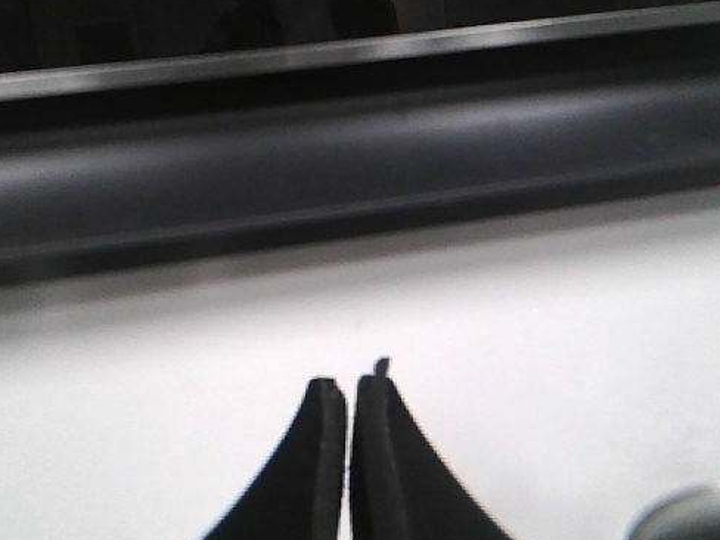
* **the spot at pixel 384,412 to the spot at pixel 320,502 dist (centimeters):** 2.2
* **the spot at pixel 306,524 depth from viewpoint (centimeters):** 7.4
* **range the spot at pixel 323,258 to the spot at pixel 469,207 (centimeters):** 12.0
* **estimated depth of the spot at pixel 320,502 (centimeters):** 7.8
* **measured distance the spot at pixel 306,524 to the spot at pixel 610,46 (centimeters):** 53.4
